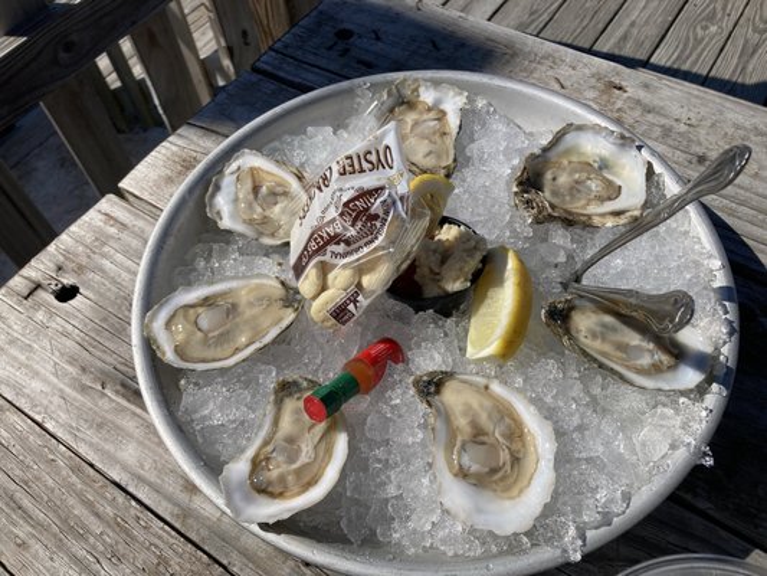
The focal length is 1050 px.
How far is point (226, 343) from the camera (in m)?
0.517
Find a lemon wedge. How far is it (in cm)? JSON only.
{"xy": [500, 307], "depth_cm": 48.3}
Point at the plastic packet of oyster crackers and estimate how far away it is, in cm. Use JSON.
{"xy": [356, 229], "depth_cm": 47.9}
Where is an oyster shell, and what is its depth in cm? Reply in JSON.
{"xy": [629, 344], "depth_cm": 49.0}
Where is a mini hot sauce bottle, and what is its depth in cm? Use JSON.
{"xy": [353, 379], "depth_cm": 47.6}
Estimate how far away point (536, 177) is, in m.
0.559
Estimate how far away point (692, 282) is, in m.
0.506
